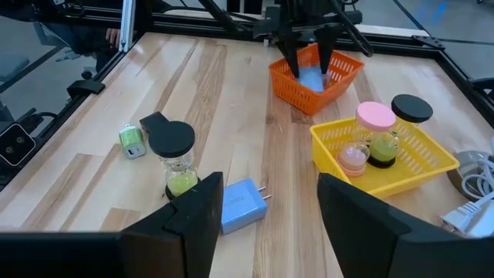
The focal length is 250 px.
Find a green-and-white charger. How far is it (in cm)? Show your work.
Position in the image: (131, 140)
Opposite edges: (128, 123), (135, 157)
Size in pixels = sqrt((135 - 128)^2 + (157 - 123)^2) = 35 px
Actual size ≈ 5.0 cm
Depth = focal length * actual size / size in pixels = 250 * 5.0 / 35 = 35.7 cm
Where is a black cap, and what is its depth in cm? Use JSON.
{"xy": [171, 138], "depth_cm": 25.1}
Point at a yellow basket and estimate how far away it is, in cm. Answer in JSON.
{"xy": [421, 166], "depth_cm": 34.4}
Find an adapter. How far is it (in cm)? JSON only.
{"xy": [312, 77], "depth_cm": 46.6}
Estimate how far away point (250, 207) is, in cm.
28.1
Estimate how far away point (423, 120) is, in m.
0.29
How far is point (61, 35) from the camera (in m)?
1.23
